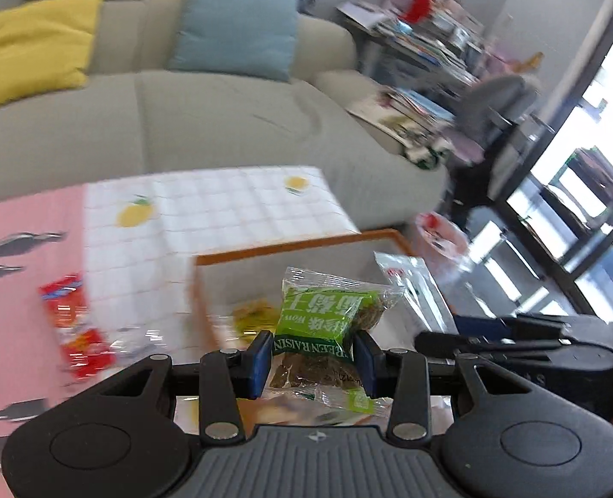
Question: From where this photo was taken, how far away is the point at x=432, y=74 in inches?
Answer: 48.4

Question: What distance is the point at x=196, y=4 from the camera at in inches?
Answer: 32.3

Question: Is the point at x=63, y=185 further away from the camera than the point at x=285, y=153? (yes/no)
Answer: No.

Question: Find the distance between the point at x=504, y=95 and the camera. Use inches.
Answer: 39.9

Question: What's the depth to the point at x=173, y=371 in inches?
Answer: 3.5

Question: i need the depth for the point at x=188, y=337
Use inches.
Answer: 14.5

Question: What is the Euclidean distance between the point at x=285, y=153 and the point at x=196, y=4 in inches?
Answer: 28.1

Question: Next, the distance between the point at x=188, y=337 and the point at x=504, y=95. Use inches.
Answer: 53.9

